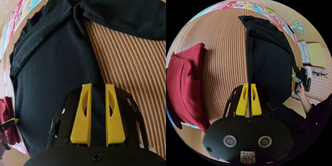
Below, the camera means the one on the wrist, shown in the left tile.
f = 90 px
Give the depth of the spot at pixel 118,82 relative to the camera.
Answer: approx. 5.8in
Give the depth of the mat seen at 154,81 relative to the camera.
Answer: approx. 4.5in
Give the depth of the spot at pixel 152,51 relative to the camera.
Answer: approx. 4.7in
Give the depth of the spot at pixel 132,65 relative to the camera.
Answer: approx. 5.4in
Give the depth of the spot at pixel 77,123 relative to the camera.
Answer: approx. 2.8in
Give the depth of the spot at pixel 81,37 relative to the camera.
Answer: approx. 7.6in
